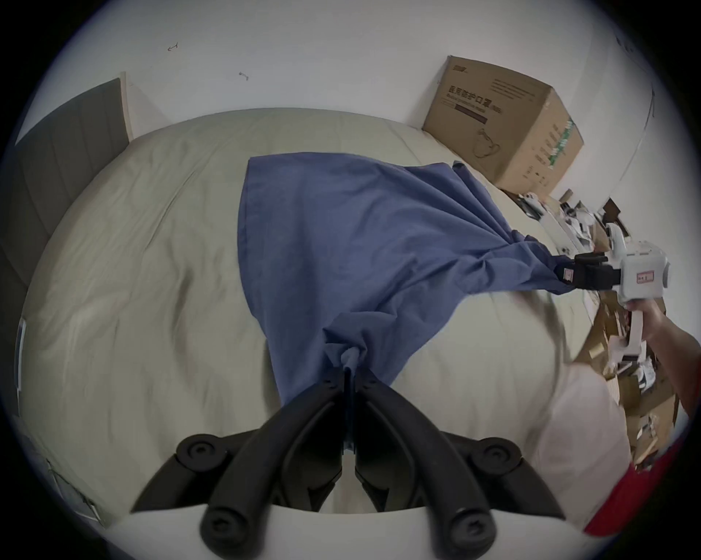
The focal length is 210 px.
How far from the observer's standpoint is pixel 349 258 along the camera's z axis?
212mm

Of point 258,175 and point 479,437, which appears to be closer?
point 479,437

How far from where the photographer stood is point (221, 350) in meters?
0.143

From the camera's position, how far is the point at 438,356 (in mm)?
180

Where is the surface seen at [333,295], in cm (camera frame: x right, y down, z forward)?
(-1.5, 1.3, 18.2)

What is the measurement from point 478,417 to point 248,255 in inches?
11.23

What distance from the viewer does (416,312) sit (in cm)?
19.1

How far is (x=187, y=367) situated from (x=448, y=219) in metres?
0.340

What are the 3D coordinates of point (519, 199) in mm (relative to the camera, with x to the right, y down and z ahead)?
(707, -340, 639)

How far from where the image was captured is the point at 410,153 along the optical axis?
1.682 ft

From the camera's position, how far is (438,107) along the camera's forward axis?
76.2 cm

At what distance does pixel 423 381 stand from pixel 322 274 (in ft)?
0.444

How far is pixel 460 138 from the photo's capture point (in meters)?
0.705

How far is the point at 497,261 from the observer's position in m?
0.247

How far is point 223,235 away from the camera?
0.683 ft

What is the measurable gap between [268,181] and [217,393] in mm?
277

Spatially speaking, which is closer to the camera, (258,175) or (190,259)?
(190,259)

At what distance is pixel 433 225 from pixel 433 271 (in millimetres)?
74

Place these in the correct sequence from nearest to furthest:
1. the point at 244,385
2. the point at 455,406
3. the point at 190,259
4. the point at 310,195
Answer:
the point at 244,385
the point at 455,406
the point at 190,259
the point at 310,195

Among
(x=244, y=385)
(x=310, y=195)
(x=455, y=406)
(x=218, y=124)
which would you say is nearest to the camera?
(x=244, y=385)

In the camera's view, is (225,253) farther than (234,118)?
No

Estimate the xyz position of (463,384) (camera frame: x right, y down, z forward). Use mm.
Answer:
(110, 102, 167)

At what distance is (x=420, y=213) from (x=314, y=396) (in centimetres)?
25.3
